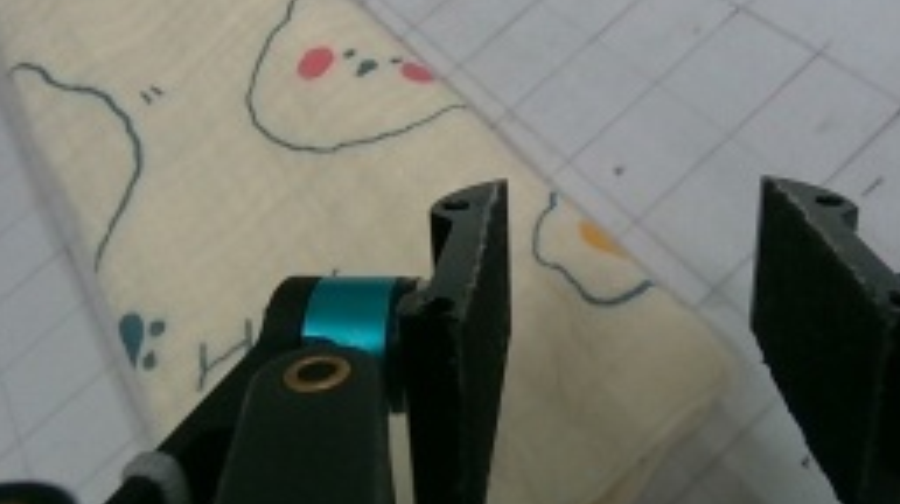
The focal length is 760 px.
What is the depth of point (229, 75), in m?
0.168
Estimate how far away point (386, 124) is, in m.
0.139
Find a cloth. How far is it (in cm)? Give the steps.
Pixel: (250, 138)
Edges: (120, 336), (398, 40)
Span in pixels = sqrt((398 - 120)^2 + (336 - 40)^2) = 406 px
True span: about 7.7 cm
Depth = focal length * true span / span in pixels = 760 * 7.7 / 406 = 14.4 cm
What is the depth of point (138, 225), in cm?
15.7
